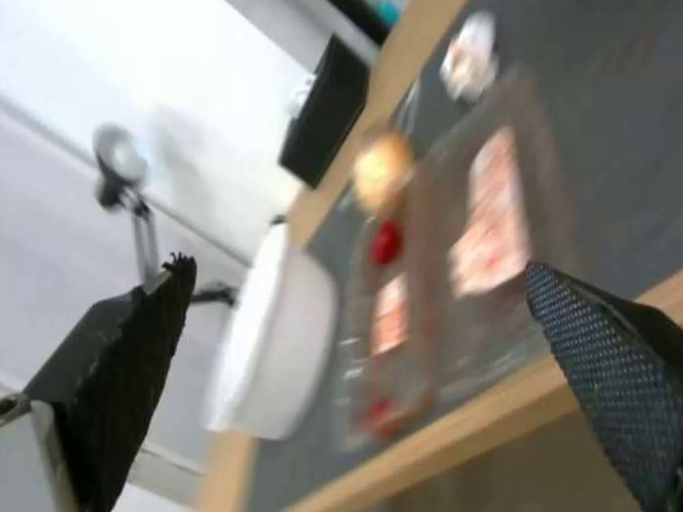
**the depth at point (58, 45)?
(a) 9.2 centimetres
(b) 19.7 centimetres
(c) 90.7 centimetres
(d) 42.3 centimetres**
c

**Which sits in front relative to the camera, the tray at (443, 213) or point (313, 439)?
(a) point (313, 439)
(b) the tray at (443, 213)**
b

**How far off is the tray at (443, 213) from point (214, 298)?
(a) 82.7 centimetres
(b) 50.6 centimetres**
a

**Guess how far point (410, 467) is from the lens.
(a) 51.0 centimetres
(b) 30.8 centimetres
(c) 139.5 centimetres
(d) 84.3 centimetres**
b

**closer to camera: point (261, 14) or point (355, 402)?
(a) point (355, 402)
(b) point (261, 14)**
a

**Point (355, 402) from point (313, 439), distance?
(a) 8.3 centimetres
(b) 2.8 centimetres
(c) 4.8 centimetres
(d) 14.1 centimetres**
a

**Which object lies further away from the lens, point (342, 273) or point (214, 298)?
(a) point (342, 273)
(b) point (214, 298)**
b

